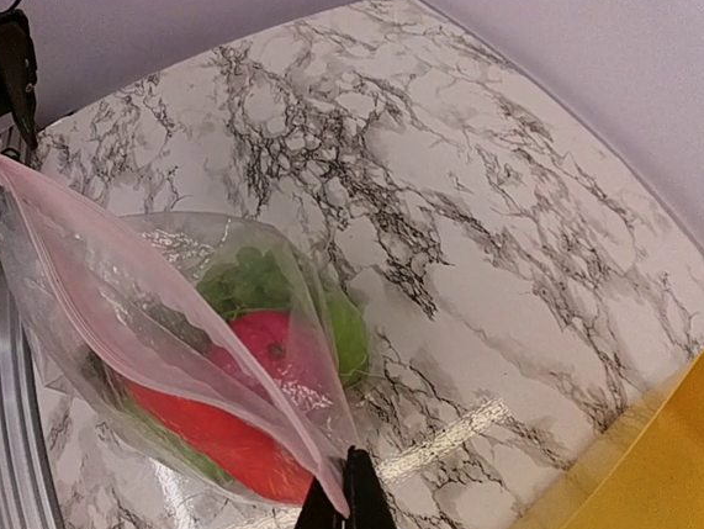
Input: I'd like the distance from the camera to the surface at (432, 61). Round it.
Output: 22 inches.
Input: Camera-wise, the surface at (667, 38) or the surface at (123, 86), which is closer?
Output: The surface at (667, 38).
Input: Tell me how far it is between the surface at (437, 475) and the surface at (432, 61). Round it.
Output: 20 inches.
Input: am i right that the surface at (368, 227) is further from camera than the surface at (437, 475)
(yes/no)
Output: Yes.
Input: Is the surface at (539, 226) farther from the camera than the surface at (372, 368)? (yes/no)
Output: Yes.
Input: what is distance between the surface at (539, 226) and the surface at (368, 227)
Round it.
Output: 7 inches.
